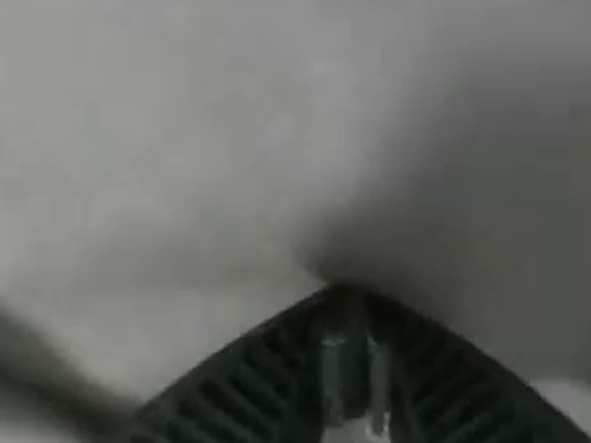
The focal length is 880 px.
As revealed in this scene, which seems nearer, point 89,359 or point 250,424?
point 250,424

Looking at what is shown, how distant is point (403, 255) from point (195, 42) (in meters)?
0.039

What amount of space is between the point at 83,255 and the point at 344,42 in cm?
5.2

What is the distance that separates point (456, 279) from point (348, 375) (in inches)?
0.76

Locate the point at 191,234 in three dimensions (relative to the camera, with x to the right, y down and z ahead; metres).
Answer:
(-0.014, 0.002, 0.125)

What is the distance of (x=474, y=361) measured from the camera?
4.33 inches

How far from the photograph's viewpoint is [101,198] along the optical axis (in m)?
0.124

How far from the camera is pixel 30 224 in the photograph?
129 millimetres

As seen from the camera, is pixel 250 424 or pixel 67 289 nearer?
pixel 250 424

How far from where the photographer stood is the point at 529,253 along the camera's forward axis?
11.2cm

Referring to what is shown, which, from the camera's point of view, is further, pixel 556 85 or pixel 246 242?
pixel 246 242

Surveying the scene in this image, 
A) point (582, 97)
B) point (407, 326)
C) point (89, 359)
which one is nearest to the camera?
point (582, 97)

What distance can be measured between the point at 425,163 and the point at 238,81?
0.081 ft

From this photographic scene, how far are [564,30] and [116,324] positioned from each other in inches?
3.15

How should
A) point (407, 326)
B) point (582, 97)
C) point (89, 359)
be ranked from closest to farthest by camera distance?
point (582, 97) < point (407, 326) < point (89, 359)

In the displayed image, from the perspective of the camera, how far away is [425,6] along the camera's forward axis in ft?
0.312

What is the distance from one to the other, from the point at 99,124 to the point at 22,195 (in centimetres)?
1.7

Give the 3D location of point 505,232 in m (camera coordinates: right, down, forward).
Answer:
(0.027, 0.002, 0.111)

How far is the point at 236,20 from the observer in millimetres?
102

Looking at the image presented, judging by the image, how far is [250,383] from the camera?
10.9cm

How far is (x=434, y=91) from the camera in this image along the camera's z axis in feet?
0.331

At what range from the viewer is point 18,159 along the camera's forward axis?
122 millimetres

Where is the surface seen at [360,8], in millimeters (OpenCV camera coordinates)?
(7, -24, 97)
